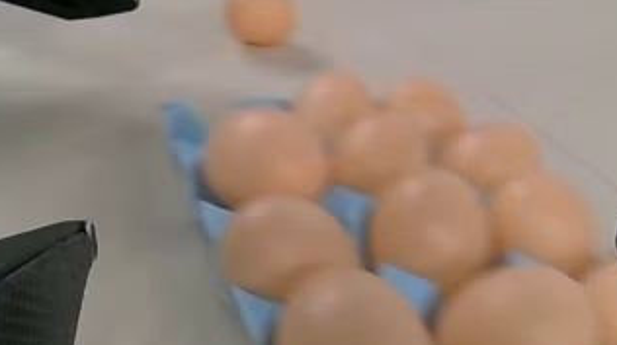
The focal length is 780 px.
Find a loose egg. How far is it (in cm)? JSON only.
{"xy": [262, 14], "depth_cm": 47.3}
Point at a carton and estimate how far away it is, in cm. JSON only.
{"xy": [188, 135], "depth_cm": 32.2}
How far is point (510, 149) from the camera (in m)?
0.318
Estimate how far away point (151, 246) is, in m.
0.300
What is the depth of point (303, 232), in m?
0.240
